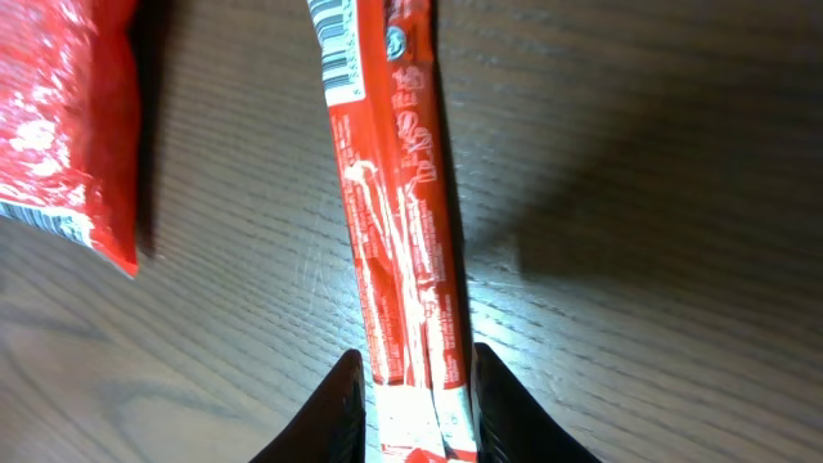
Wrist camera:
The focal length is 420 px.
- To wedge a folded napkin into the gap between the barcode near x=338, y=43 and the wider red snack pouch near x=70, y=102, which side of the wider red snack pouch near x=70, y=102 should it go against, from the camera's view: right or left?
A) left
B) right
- B
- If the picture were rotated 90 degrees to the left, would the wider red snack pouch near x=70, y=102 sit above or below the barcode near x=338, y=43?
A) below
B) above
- A
